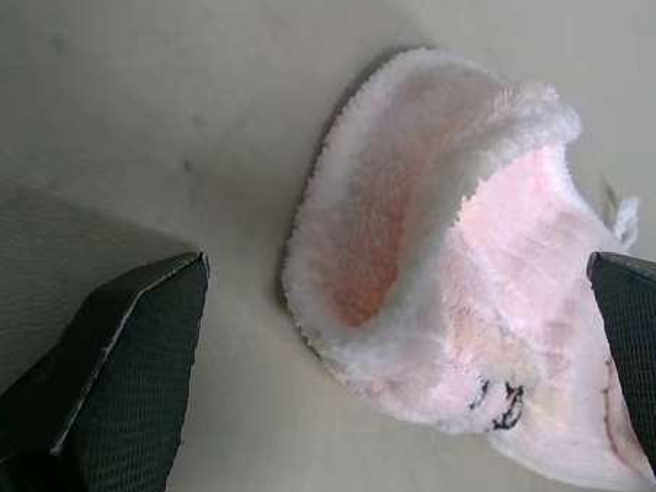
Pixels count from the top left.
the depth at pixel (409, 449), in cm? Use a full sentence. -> The distance from the camera to pixel (409, 449) is 13.8cm.
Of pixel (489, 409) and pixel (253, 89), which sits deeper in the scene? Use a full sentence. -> Of the pair pixel (489, 409) and pixel (253, 89), the one farther out is pixel (489, 409).
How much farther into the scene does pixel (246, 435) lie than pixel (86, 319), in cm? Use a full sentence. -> Seen from the camera, pixel (246, 435) lies further off than pixel (86, 319) by about 3.0cm.
